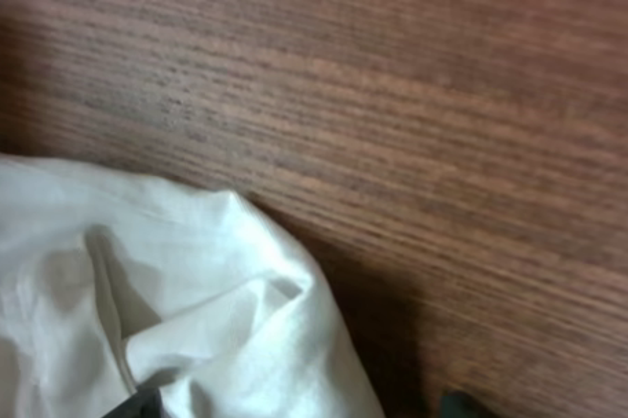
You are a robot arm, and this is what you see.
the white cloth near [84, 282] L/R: left
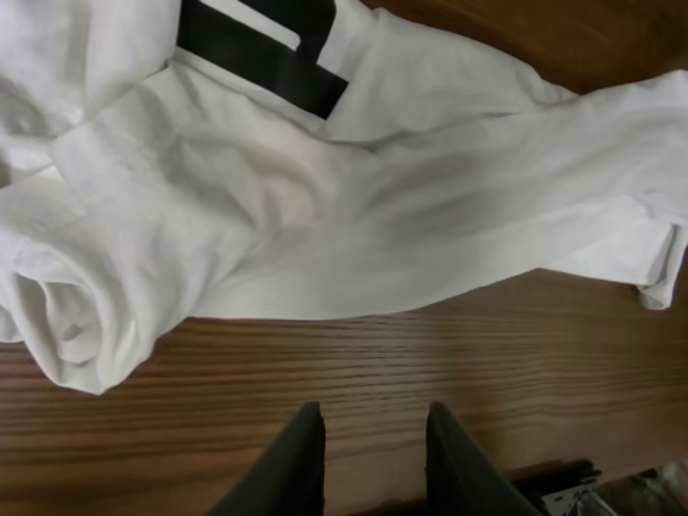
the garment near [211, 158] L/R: left
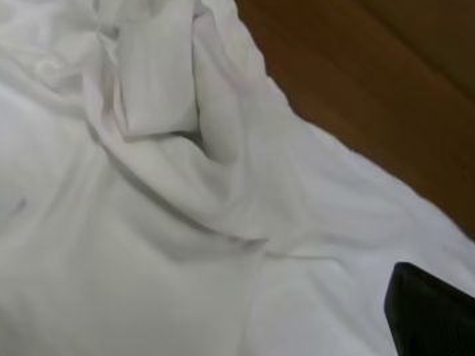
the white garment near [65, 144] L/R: left
